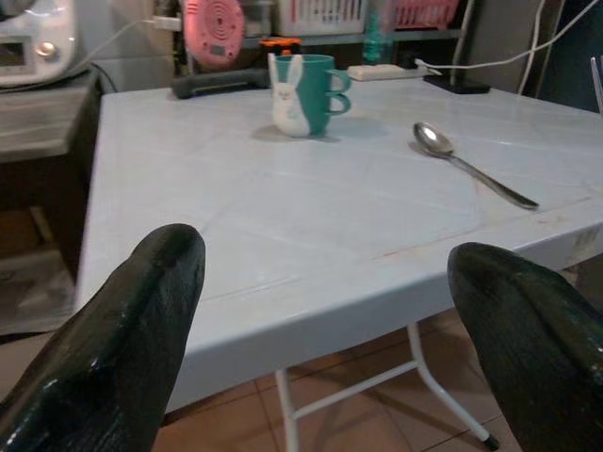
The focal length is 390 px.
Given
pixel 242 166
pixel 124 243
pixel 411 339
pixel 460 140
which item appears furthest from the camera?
pixel 411 339

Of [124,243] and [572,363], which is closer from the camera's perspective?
[572,363]

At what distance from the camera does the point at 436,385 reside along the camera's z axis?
2.835 ft

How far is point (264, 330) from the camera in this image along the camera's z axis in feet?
0.721

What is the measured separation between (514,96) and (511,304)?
0.806 meters

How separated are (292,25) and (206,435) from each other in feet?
3.137

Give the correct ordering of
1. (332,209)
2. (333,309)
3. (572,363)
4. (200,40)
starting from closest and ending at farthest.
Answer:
(572,363) → (333,309) → (332,209) → (200,40)

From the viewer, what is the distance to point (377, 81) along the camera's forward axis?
33.25 inches

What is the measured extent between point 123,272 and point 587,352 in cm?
8.1

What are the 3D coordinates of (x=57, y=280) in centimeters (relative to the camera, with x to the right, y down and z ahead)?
(-62.7, 13.9, 95.9)

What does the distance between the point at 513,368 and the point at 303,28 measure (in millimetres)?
929

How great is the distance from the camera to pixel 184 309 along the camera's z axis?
8.7cm

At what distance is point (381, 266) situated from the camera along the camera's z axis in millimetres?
269

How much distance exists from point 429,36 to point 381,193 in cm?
81.0

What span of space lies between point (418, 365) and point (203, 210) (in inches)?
28.76

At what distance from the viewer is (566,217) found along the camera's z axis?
0.329 m

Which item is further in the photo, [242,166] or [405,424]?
[405,424]

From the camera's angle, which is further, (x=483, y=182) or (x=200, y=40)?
(x=200, y=40)

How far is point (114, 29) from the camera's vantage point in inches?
40.61

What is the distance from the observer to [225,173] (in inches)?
16.06

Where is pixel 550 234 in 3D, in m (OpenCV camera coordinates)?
(0.195, 0.007, 0.305)

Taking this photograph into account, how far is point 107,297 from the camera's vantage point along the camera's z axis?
6.7 centimetres

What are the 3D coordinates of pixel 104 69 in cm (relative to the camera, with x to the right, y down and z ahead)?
(-56.3, -43.4, 106.3)
